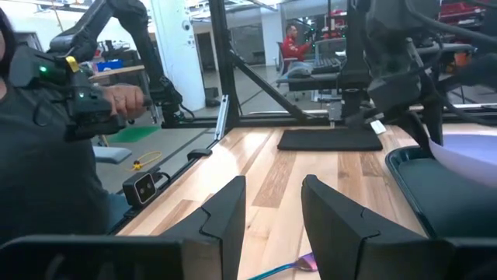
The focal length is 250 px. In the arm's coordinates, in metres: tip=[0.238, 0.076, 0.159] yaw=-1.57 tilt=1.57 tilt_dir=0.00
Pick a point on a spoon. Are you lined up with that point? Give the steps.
Spoon: at (304, 264)
Spot straight below the gripper: below the picture
Gap right in the picture ≈ 0.038 m
Gap up in the picture ≈ 0.127 m
Picture right, in the arm's axes = (cos(yaw), sin(yaw)) = (cos(-1.57), sin(-1.57)) = (0.001, -1.000)
Picture up, in the arm's axes = (-sin(yaw), cos(yaw)) = (1.000, 0.001)
Move = gap right × picture right + gap up × picture up = 0.038 × (0.001, -1.000) + 0.127 × (1.000, 0.001) = (0.127, -0.038) m
Target = tip + move = (0.238, 0.076) + (0.127, -0.038) = (0.365, 0.038) m
Length of the move = √(0.127² + (-0.038)²) = 0.133 m
Lined up (within 0.02 m)? 0.133 ≥ 0.02, so no
